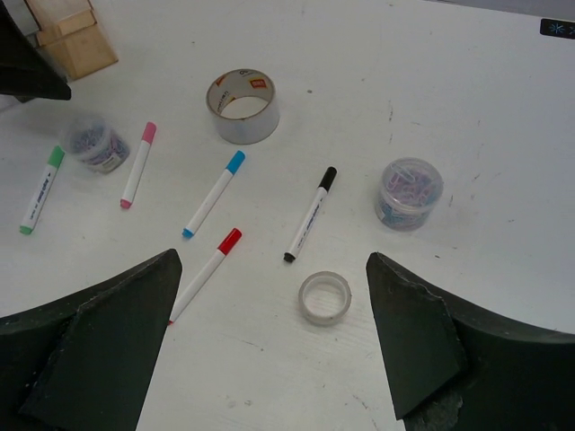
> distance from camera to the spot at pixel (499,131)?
0.418 m
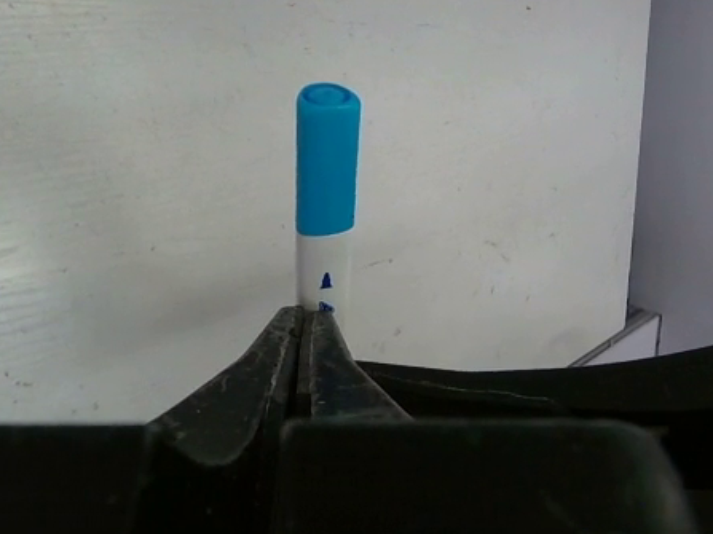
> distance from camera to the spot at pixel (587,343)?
0.594 m
